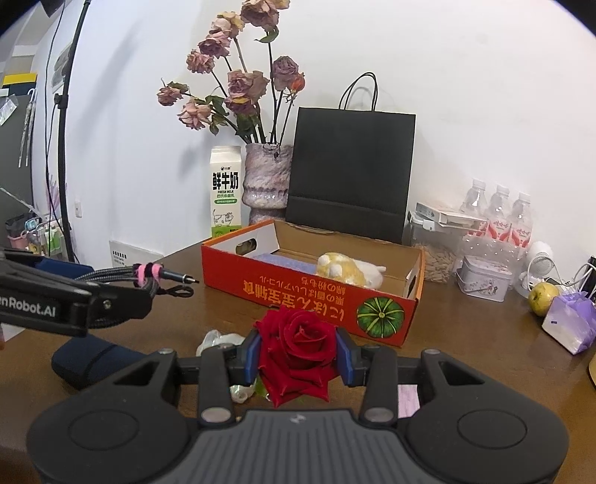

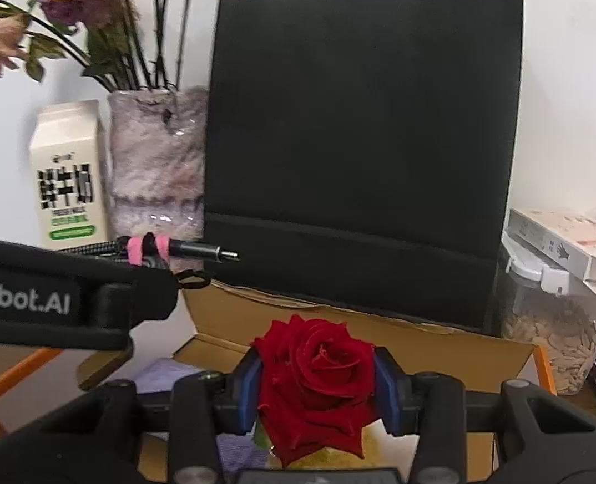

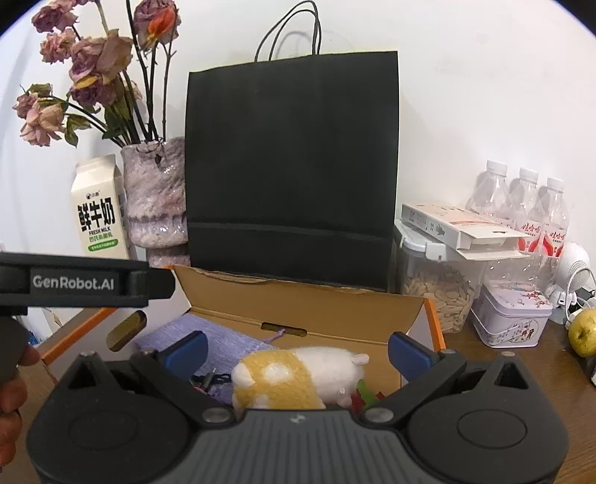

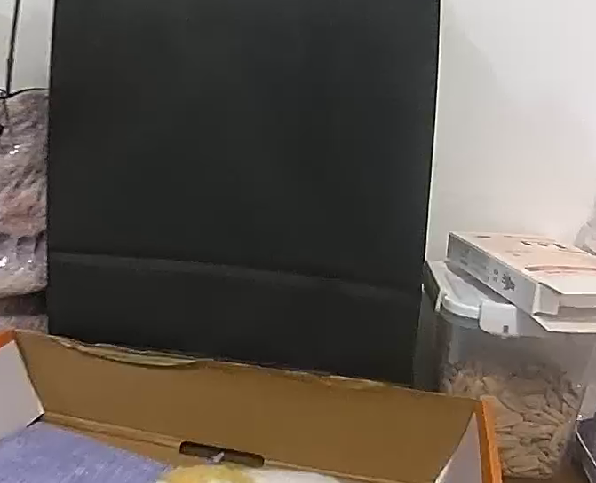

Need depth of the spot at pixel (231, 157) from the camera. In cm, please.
40.5

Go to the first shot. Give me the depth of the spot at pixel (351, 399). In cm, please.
23.8

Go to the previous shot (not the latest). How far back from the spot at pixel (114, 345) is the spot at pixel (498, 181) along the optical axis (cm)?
6.0

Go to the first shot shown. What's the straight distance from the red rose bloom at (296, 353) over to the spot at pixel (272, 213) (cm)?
52.7

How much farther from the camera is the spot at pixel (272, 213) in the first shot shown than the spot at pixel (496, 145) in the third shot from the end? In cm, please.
36.2

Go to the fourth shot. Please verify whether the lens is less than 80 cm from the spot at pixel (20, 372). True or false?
true

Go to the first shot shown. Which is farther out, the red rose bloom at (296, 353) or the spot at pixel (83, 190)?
spot at pixel (83, 190)

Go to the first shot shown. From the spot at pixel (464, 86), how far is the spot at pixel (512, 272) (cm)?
44.4

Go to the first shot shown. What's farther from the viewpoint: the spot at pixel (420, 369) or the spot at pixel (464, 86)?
spot at pixel (464, 86)

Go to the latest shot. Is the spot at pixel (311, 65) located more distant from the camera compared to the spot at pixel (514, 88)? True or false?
false

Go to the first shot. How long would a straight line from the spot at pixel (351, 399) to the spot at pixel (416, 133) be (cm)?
56.7

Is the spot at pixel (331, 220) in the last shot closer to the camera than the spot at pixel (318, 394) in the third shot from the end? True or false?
false

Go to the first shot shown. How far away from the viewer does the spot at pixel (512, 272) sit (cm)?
49.7

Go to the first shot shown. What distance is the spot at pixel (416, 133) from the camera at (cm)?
53.6

